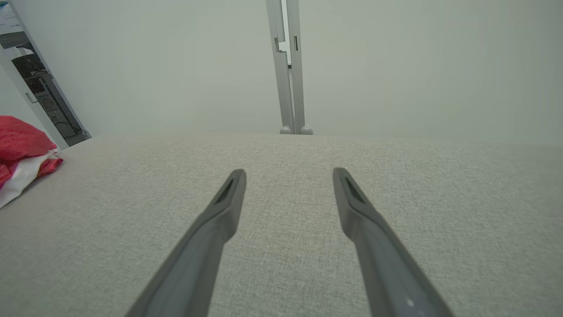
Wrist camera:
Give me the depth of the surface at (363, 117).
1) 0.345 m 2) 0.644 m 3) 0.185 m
2
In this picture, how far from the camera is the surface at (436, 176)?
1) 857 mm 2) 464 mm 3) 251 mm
3
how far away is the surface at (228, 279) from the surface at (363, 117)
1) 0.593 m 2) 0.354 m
1
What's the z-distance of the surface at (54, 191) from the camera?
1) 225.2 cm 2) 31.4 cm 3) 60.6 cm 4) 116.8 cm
2
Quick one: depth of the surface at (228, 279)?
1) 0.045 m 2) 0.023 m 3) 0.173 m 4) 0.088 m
3
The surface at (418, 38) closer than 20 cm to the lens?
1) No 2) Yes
1
